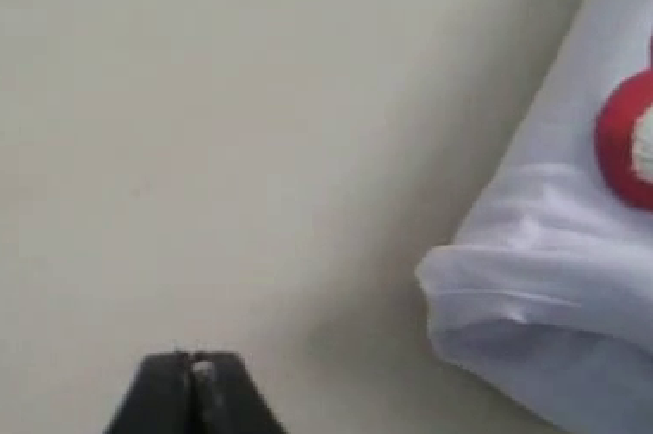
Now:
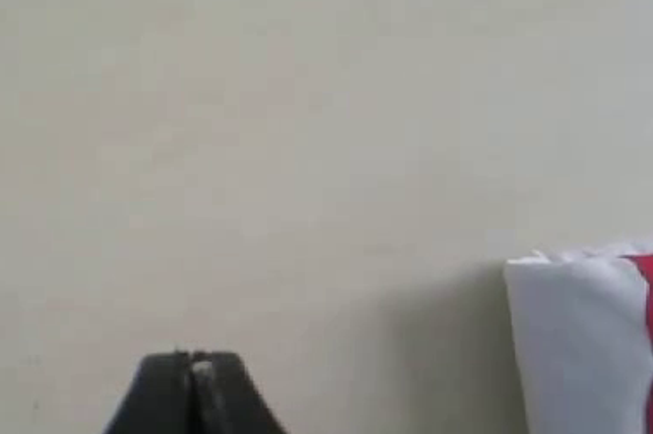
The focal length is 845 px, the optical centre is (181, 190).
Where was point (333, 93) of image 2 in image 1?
[311, 106]
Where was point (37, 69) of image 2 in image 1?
[8, 110]
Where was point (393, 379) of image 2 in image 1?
[395, 397]
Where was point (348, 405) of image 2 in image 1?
[351, 428]
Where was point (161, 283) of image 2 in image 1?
[147, 317]
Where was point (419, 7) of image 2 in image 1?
[393, 9]
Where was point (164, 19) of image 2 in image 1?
[133, 47]
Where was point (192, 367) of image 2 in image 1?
on the gripper
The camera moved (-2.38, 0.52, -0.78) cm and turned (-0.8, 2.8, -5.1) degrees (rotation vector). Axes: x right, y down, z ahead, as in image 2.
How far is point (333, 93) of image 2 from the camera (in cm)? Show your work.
In image 1: (311, 106)
Lens distortion: small
With the camera's turn undone = (311, 106) rotated by (0.8, -2.8, 5.1) degrees = (277, 105)
Disparity in x = 277 − 333 = -56 px
Pixels from centre = 277 − 181 = 96 px
Depth = (focal length × move right − pixels from centre × move ahead) / disparity = (845 × (-2.38) − 96 × (-0.78)) / (-56) = (-2011.1 − (-74.88)) / (-56) = -1936.22 / (-56) = 34.6 cm
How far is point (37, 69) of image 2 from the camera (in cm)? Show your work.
In image 1: (8, 110)
Lens distortion: small
With the camera's turn undone = (8, 110) rotated by (0.8, -2.8, 5.1) degrees = (-27, 80)
Disparity in x = -27 − 37 = -64 px
Pixels from centre = -27 − 181 = -208 px
Depth = (focal length × move right − pixels from centre × move ahead) / disparity = (845 × (-2.38) − (-208) × (-0.78)) / (-64) = (-2011.1 − 162.24) / (-64) = -2173.34 / (-64) = 34.0 cm
